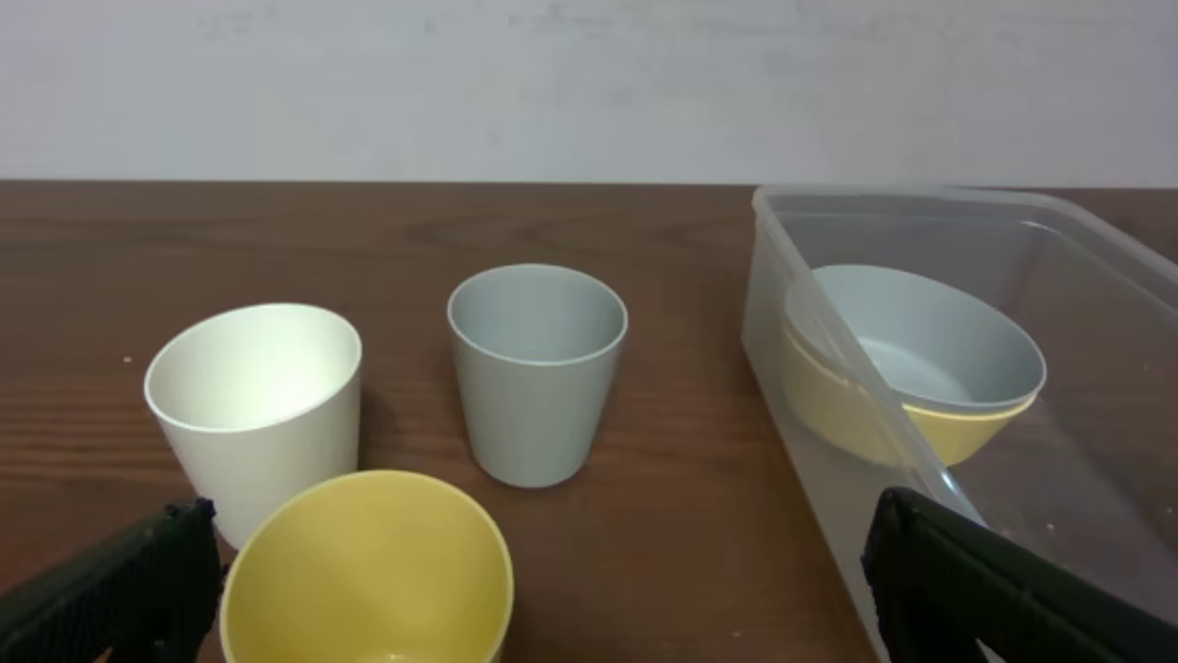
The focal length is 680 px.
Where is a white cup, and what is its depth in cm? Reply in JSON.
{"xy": [254, 379], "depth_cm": 29.2}
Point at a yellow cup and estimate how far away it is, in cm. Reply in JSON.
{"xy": [369, 578], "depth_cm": 22.6}
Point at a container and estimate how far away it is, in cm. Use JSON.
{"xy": [1076, 484], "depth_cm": 32.8}
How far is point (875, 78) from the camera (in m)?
0.563
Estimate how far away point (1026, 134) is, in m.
0.596
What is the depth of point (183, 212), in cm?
53.8
